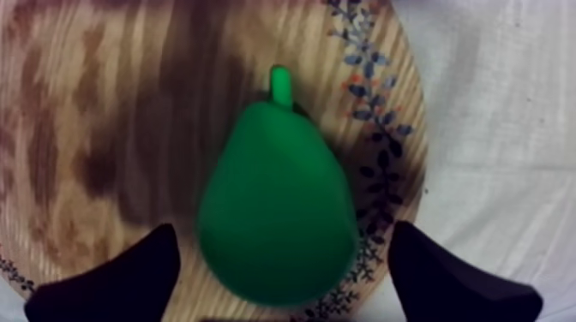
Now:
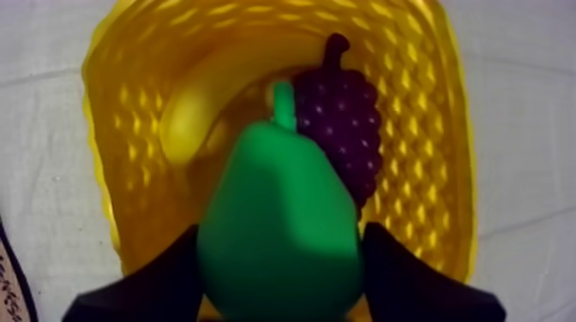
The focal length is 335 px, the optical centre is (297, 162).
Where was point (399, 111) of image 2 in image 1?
out of view
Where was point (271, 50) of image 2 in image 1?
out of view
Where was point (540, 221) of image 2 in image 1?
out of view
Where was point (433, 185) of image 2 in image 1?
out of view
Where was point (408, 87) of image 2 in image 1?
out of view
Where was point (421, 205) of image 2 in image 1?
out of view
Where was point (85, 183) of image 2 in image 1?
[551, 44]
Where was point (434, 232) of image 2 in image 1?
out of view
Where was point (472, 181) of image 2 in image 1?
out of view
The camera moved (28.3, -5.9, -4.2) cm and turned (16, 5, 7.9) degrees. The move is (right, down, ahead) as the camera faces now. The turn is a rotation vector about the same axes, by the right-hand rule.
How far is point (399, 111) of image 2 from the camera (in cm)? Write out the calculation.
Same point in image 1: out of view, so can't triangulate
Depth by eye ≈ 20.9 cm
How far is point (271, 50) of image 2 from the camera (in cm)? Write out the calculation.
Same point in image 1: out of view, so can't triangulate
Depth by eye ≈ 19.7 cm
